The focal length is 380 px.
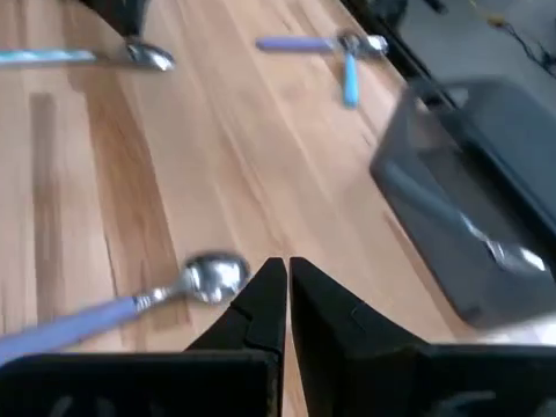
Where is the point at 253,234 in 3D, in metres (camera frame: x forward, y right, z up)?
(0.287, -0.019, -0.020)

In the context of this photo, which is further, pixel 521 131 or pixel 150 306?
pixel 521 131

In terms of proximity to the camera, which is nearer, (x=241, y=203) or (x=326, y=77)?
(x=241, y=203)

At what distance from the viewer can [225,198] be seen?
0.985 feet

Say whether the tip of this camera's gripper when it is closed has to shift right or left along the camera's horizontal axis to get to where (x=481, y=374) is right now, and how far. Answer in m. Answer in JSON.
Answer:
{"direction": "right", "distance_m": 0.016}

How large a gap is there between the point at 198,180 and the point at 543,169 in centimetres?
30.6

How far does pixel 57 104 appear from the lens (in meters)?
0.311

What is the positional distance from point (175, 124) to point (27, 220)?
14.5 centimetres

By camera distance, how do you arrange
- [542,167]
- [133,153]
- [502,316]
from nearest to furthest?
[502,316], [133,153], [542,167]

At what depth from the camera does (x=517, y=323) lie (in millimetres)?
261

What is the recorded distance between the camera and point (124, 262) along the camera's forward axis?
0.248 meters

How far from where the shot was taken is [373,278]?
293mm

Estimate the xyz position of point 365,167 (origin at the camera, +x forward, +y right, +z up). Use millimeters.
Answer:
(362, 82, 39)

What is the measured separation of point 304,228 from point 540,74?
9.773ft

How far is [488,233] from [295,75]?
250 mm

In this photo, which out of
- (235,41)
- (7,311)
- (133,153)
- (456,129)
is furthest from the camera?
(235,41)

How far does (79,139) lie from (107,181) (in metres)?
0.050

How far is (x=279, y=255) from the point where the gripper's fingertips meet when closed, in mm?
175

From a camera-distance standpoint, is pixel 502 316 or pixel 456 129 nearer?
pixel 502 316

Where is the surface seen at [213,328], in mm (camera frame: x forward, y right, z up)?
(64, -11, -21)

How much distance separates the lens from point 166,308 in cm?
23.8

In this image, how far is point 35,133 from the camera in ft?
0.944

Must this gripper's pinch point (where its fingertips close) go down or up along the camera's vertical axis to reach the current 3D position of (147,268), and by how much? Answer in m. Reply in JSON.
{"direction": "down", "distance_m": 0.022}

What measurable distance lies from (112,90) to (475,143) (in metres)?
0.361

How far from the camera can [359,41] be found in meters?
0.477

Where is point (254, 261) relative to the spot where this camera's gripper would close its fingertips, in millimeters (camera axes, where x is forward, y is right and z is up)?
(165, -21, -19)

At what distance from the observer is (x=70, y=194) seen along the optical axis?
0.873ft
